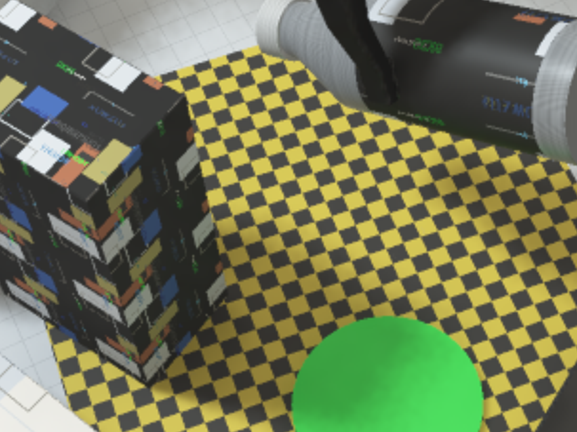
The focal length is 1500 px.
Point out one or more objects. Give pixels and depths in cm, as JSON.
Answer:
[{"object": "box", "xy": [79, 187], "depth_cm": 59.5}, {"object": "bottle", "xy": [475, 69], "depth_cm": 59.5}]

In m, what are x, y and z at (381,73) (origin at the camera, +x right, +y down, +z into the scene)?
(0.038, -0.058, 0.611)

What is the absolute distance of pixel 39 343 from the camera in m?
0.756

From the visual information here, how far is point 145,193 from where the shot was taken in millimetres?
630

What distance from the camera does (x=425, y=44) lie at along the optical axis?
24.05 inches

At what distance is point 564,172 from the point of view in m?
0.786

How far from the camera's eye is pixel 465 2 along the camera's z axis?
0.617 metres

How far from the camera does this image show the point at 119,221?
622mm

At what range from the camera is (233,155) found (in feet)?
2.645

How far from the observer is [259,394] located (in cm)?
73.3
